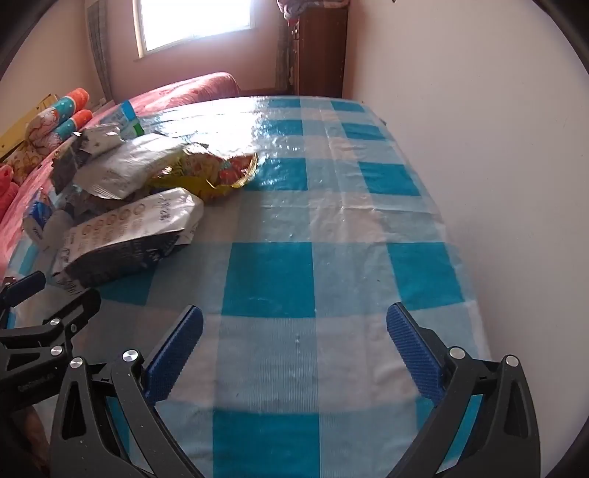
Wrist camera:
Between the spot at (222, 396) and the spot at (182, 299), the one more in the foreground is the spot at (222, 396).
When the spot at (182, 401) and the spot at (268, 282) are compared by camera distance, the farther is the spot at (268, 282).
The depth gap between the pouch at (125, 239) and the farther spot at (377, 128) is 16cm.
